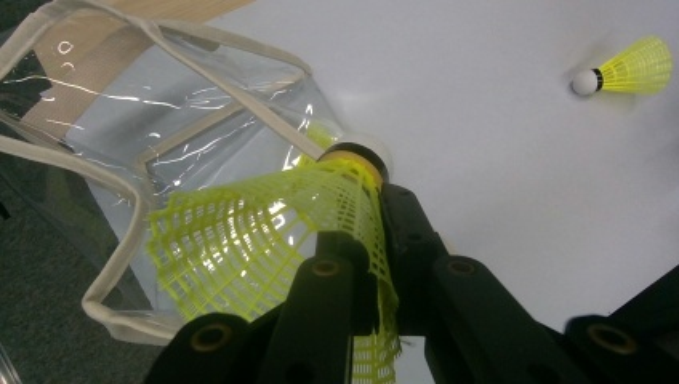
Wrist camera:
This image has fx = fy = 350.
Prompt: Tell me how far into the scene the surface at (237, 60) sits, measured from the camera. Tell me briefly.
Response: 0.367 m, roughly.

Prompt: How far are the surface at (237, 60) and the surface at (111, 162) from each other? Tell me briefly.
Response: Somewhere around 0.165 m.

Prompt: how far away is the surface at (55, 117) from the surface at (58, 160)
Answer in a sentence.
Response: I'd say 0.091 m.

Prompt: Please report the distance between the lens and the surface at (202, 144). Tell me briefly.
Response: Estimated at 0.358 m.

